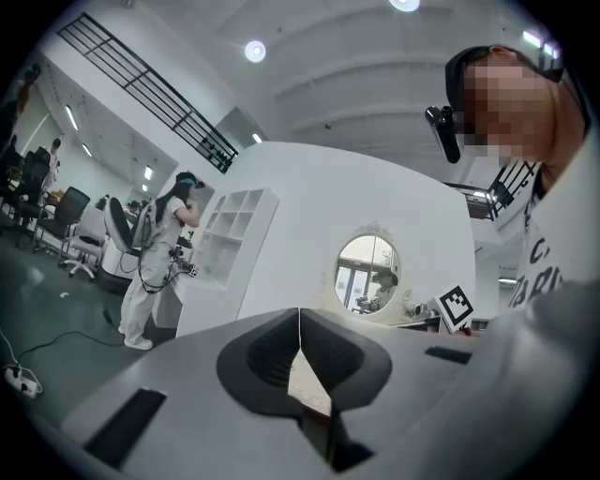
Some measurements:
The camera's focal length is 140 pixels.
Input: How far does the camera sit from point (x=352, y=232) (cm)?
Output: It's roughly 104.3 cm from the lens.
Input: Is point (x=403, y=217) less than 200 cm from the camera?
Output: yes
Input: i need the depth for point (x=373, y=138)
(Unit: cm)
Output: 408.9 cm.
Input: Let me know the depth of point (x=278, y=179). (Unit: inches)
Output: Point (x=278, y=179) sits about 72.1 in away.
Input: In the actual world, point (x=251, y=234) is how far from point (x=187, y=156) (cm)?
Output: roughly 255.5 cm
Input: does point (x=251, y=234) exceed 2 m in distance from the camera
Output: no
